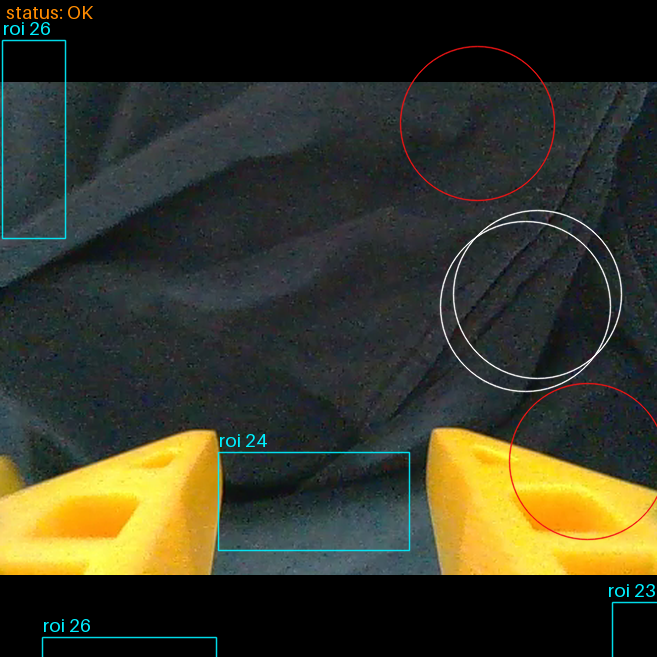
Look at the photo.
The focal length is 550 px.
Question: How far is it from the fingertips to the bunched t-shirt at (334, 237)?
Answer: About 7.6 cm.

